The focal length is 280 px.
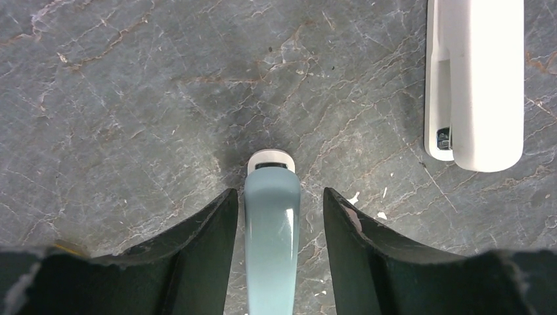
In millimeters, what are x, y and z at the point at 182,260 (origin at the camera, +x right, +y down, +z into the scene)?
(-23, 24, 66)

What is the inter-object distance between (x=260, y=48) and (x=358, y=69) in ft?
0.201

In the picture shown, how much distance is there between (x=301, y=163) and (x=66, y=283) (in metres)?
0.156

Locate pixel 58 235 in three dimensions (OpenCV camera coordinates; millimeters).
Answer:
(-150, 52, 188)

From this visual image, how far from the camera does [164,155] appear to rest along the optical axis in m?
0.180

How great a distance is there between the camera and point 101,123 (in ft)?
0.567

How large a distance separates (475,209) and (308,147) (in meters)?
0.131

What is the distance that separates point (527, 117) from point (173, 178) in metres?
0.238

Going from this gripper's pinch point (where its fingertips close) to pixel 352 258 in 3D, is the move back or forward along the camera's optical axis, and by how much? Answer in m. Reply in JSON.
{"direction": "back", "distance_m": 0.065}

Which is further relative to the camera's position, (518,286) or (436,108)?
(436,108)

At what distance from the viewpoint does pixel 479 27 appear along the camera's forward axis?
134mm

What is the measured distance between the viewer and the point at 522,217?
20.6cm

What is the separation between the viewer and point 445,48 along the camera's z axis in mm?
157

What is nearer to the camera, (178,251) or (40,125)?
(178,251)

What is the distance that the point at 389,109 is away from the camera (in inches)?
7.15

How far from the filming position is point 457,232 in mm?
206

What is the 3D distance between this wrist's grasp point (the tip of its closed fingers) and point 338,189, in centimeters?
5.9

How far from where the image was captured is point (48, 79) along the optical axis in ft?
0.541

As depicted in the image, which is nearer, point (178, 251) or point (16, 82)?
point (178, 251)

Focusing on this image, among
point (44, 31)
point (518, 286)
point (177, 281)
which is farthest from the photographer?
point (44, 31)

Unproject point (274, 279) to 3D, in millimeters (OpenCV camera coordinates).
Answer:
(-4, 65, 151)

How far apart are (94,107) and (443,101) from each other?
0.214 m

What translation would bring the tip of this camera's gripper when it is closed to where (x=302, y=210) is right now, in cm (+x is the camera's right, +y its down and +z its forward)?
(1.5, 1.7, 4.5)

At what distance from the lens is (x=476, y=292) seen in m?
0.036

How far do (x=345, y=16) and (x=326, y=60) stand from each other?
0.027m

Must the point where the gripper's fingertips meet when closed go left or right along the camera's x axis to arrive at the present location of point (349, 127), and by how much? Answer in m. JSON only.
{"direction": "right", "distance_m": 0.044}

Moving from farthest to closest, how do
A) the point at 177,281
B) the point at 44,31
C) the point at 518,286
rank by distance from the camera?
the point at 44,31 > the point at 177,281 > the point at 518,286
